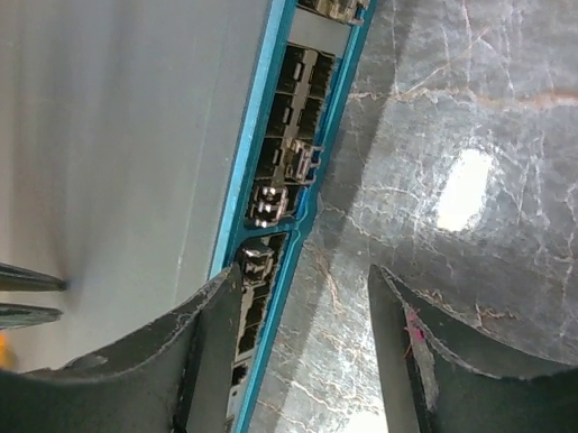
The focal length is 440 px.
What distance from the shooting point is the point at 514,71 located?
0.386 feet

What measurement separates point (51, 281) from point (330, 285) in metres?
0.17

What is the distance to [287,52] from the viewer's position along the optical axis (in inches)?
5.21

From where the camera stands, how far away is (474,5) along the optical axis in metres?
0.12

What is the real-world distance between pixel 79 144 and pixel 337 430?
189 mm

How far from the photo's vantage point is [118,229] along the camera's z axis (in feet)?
0.70

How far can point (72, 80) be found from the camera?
232mm

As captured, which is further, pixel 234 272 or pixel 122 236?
pixel 122 236

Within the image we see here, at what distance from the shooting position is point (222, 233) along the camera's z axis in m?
0.15

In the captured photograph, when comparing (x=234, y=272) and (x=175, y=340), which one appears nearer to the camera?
(x=175, y=340)

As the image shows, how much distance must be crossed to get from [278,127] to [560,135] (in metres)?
0.08

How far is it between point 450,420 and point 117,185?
186 mm

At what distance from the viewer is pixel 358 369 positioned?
16.7cm

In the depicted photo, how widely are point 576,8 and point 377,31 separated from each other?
0.06 meters

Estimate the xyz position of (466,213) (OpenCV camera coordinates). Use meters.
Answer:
(0.054, -0.001, 0.131)

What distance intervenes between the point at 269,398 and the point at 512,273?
13.0 centimetres

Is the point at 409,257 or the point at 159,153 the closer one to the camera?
the point at 409,257

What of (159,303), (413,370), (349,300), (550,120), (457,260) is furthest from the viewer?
(159,303)

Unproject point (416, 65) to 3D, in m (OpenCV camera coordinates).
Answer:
(0.041, -0.048, 0.138)

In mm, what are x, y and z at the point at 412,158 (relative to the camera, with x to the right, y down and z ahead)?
(41, -19, 142)

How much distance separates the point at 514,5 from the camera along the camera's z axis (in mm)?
116

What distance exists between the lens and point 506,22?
0.12 meters

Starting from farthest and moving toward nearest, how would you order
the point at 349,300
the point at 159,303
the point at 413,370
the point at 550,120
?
the point at 159,303, the point at 349,300, the point at 550,120, the point at 413,370
